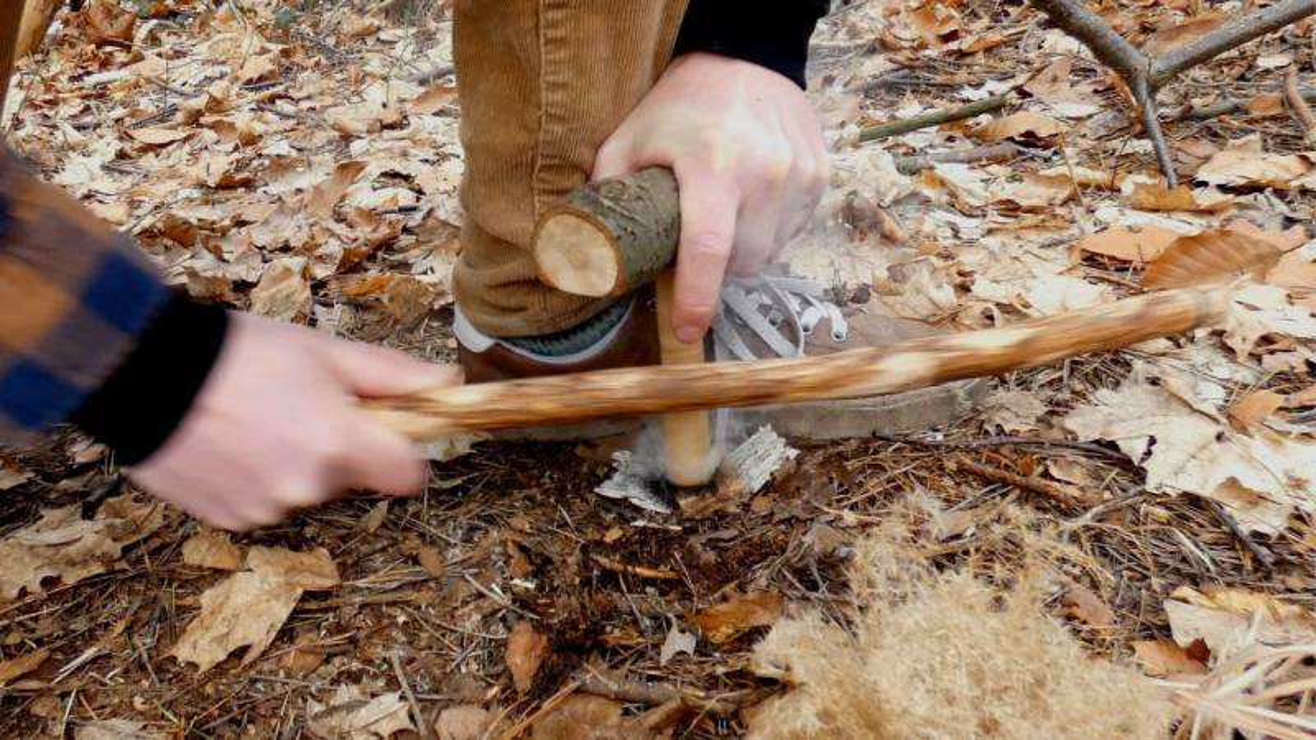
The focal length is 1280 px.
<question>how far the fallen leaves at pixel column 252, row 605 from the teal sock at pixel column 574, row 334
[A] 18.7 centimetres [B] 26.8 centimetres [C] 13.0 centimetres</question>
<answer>[B] 26.8 centimetres</answer>
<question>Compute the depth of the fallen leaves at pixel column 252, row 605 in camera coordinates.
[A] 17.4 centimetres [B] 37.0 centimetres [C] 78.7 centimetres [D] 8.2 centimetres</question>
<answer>[C] 78.7 centimetres</answer>
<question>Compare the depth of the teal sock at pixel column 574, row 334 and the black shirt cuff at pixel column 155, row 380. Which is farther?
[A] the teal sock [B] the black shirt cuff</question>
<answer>[A] the teal sock</answer>
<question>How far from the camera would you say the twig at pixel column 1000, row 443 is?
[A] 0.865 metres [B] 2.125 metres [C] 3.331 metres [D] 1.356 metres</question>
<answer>[A] 0.865 metres</answer>
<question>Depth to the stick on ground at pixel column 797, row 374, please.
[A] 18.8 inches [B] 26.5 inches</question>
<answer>[B] 26.5 inches</answer>
